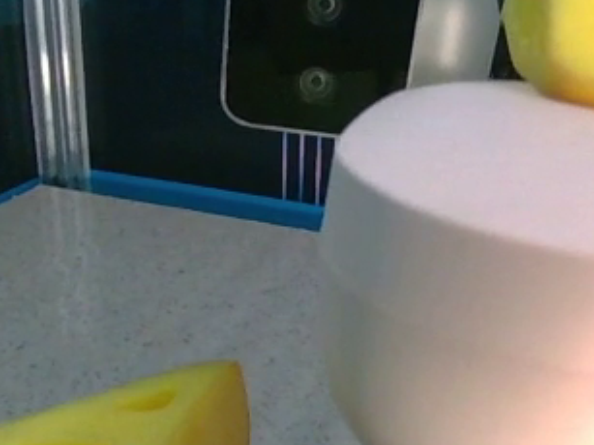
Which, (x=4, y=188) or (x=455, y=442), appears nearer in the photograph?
(x=455, y=442)

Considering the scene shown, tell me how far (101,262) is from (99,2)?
295 millimetres

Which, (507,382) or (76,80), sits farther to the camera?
(76,80)

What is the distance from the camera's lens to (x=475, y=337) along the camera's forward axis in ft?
0.186

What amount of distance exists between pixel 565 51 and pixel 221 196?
73.8cm

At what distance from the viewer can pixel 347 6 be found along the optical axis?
15.7cm

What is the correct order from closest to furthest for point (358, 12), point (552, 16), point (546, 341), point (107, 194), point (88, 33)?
point (546, 341) < point (552, 16) < point (358, 12) < point (88, 33) < point (107, 194)

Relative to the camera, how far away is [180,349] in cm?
53.6

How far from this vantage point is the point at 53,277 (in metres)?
0.631

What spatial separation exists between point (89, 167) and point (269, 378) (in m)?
0.451

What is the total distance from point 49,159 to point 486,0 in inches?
29.76

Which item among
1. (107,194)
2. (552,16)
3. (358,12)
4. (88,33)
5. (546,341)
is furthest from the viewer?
(107,194)

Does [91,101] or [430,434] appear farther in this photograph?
[91,101]

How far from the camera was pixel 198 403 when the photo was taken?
83mm

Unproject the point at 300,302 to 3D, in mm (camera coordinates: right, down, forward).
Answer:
(5, 60, 588)

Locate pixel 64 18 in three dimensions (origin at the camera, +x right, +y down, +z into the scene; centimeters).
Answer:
(-23.5, -21.0, 79.7)

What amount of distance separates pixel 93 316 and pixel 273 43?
45.0 centimetres

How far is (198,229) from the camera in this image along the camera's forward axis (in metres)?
0.711

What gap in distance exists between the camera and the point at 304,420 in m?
0.465

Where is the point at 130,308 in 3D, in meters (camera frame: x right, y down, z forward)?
(-0.118, 0.061, 0.585)

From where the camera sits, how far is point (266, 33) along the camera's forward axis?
162 millimetres

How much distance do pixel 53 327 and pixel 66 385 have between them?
0.072m

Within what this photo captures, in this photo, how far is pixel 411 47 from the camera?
0.522ft
